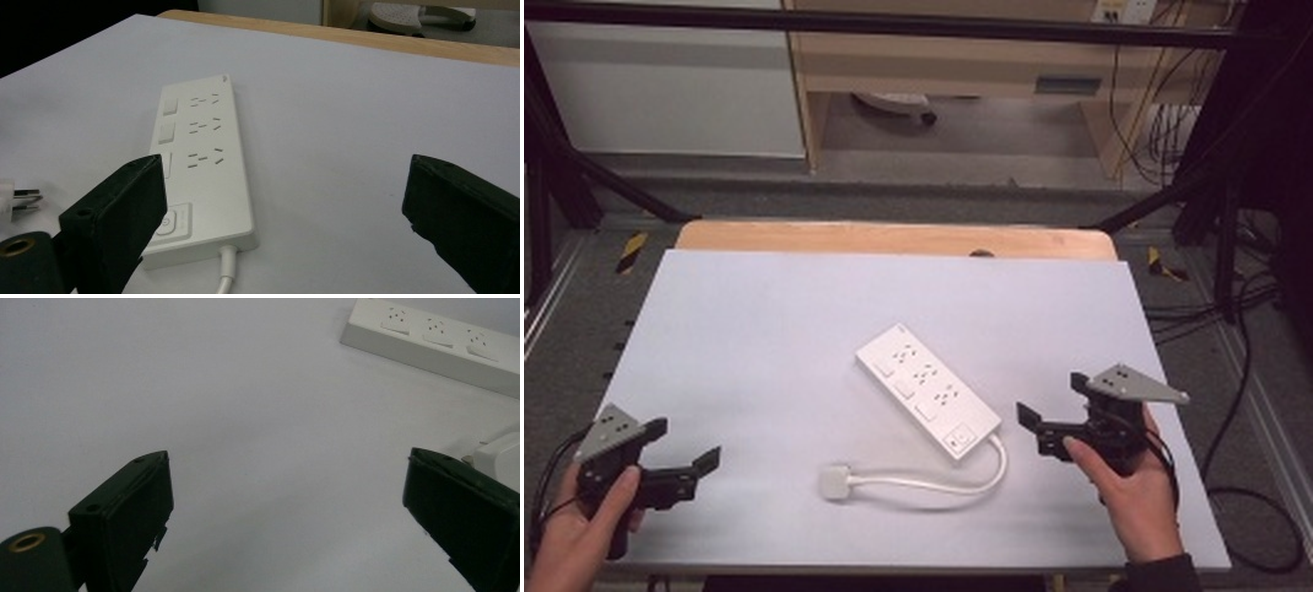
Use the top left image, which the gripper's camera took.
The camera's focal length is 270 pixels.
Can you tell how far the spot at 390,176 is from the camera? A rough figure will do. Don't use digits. Two hundred twenty-four millimetres
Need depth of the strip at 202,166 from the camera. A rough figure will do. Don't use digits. Two hundred twenty-five millimetres
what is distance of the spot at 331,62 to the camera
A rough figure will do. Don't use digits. Three hundred sixty-three millimetres
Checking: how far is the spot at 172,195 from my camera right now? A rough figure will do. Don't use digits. Two hundred seven millimetres
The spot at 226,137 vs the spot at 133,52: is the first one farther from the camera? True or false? False
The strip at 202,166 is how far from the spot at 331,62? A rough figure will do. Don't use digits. Two hundred forty millimetres
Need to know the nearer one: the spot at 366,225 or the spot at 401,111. The spot at 366,225
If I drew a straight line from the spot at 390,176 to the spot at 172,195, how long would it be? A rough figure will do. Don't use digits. One hundred eighty millimetres
